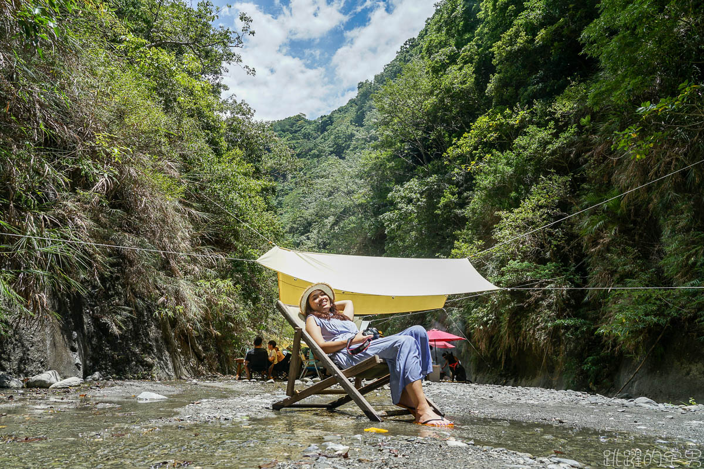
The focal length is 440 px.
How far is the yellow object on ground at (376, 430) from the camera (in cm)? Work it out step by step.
Edge pixels: (364, 428), (388, 431)
Actual size ≈ 10.6 cm
Size in pixels = √((388 - 364)² + (431 - 428)²) = 24 px
Depth = focal length · actual size / size in pixels = 440 · 10.6 / 24 = 194.3 cm
